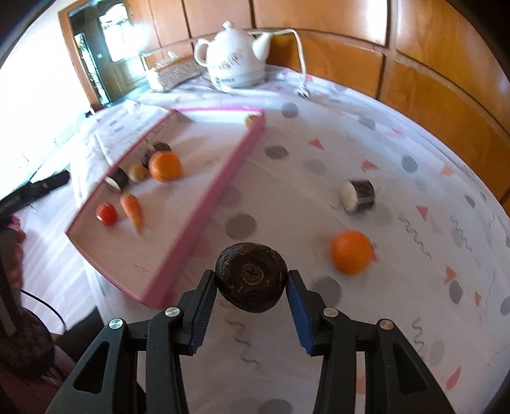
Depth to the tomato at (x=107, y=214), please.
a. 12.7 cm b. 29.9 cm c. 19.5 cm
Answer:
c
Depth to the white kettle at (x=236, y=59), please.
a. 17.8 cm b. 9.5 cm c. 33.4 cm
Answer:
c
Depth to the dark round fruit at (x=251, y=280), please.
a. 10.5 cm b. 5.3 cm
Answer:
a
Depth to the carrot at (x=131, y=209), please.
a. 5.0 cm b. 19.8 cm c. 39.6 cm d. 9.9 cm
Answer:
b
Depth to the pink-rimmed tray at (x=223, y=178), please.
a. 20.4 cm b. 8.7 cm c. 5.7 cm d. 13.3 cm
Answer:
a
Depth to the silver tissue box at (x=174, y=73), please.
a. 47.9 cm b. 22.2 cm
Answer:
a
